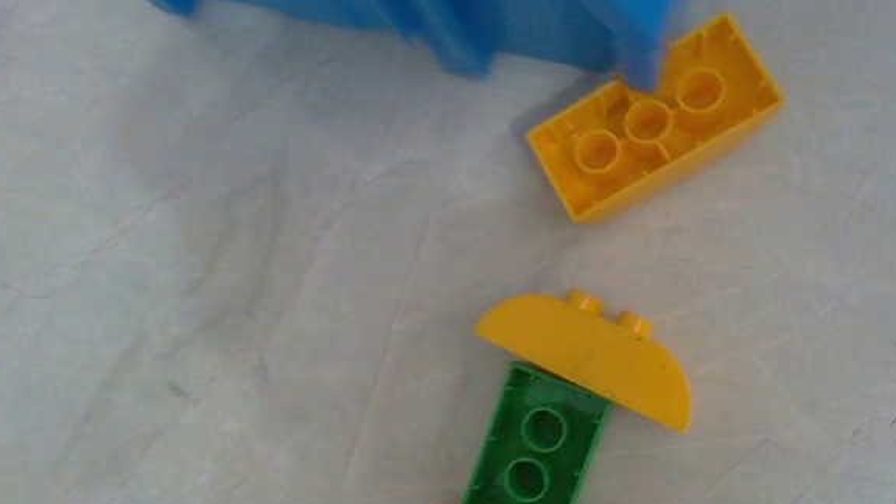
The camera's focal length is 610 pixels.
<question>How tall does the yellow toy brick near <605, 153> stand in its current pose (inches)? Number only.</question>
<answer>1.0</answer>
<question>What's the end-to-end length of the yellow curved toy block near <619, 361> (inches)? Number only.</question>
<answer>2.1</answer>
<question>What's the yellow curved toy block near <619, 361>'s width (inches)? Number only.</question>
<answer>0.8</answer>
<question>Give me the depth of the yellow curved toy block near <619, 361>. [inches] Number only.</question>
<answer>6.4</answer>
